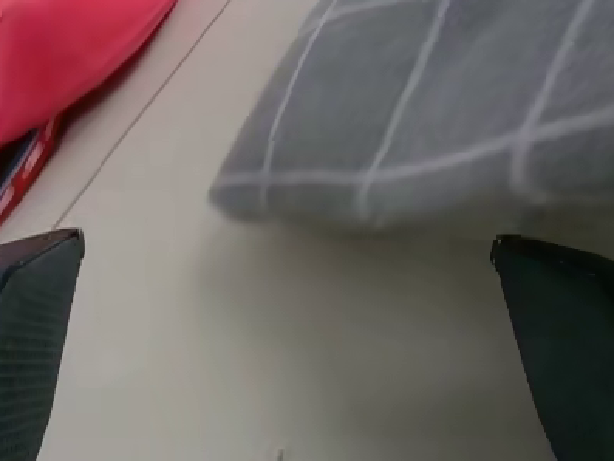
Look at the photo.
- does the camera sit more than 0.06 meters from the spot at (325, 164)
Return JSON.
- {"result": true}
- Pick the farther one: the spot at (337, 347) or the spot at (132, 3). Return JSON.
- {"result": "spot at (132, 3)"}
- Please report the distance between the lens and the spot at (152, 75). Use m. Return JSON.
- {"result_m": 0.265}
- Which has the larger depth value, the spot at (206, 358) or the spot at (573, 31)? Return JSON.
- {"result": "spot at (206, 358)"}
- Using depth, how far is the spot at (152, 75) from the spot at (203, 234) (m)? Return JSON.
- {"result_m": 0.127}
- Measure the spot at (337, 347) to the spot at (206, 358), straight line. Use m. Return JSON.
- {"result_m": 0.034}
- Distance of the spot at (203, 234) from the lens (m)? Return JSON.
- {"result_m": 0.167}
